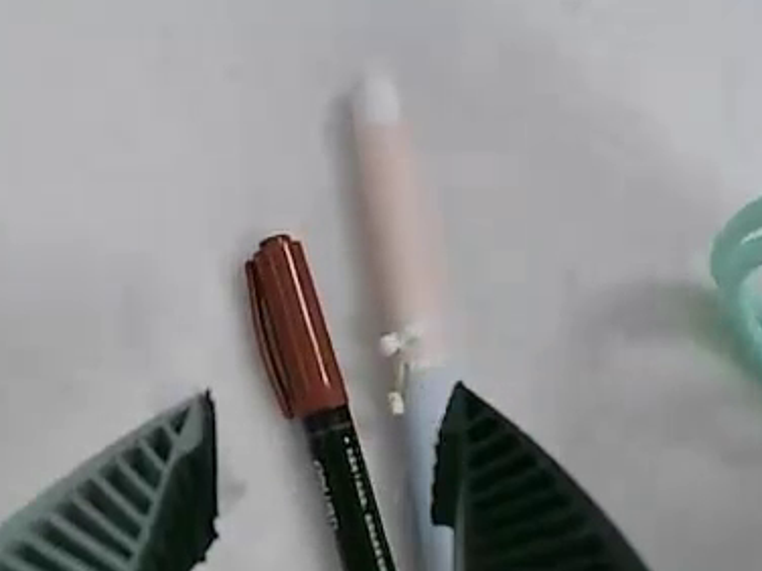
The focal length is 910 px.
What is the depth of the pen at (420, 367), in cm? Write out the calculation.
Real span ≈ 1.3 cm
Endpoints: (395, 371), (449, 363)
Apparent span = √((449 - 395)² + (371 - 363)²) = 55 px
Depth = focal length × real span / apparent span = 910 × 1.3 / 55 = 21.5 cm
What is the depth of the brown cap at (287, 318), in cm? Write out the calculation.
Real span ≈ 4.1 cm
Endpoints: (264, 241), (315, 411)
Apparent span = √((315 - 264)² + (411 - 241)²) = 177 px
Depth = focal length × real span / apparent span = 910 × 4.1 / 177 = 21.1 cm
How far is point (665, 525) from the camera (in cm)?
20.6
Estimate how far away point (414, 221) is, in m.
0.22
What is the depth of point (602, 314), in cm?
21.8
